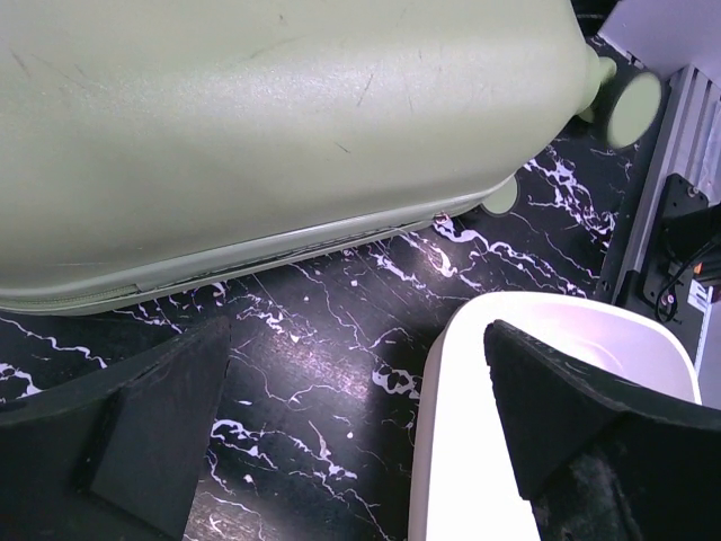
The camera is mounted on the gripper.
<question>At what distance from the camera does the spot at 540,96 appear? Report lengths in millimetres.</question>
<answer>243 mm.</answer>
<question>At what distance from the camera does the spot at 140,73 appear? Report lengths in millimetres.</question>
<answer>162 mm.</answer>
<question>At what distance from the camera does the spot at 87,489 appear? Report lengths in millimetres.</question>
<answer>73 mm.</answer>
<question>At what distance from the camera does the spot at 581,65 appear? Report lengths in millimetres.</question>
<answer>253 mm.</answer>
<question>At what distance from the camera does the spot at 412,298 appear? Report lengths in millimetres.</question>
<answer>433 mm.</answer>
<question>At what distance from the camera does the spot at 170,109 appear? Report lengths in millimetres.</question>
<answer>168 mm.</answer>
